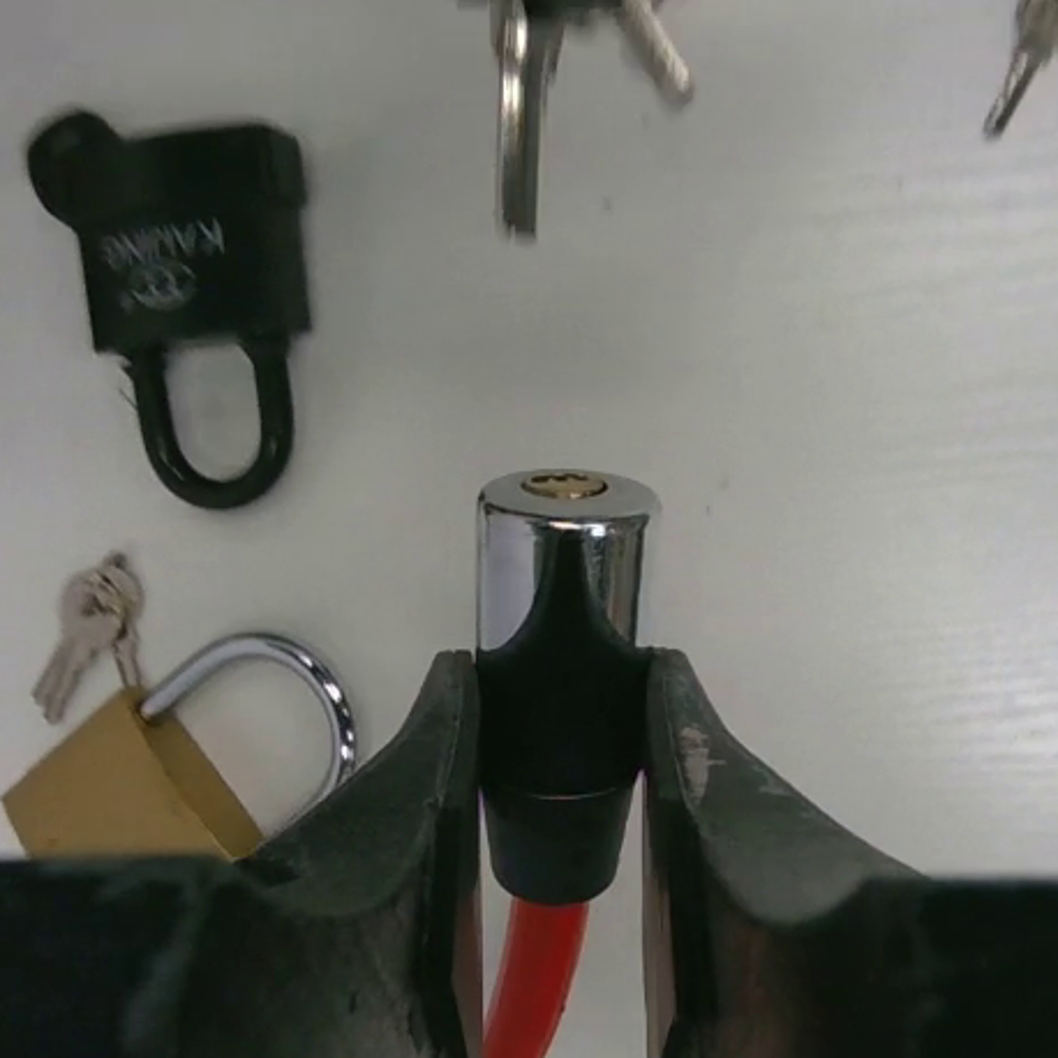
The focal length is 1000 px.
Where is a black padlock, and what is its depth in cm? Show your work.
Position in the image: (179, 202)
Endpoints: (164, 135), (182, 497)
Size in the image = √((182 - 164)² + (497 - 135)²) = 362 px
Actual size ≈ 8.5 cm
Distance from the camera = focal length × actual size / size in the image = 1000 × 8.5 / 362 = 23.5 cm
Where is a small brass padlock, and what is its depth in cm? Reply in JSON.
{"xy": [125, 795], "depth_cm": 25.5}
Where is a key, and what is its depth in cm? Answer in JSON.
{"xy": [91, 622], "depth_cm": 26.7}
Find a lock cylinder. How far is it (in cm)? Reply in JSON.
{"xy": [560, 518], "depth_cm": 12.4}
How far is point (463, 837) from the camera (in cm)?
9.8
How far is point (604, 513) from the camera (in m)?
0.125
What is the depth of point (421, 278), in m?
0.244
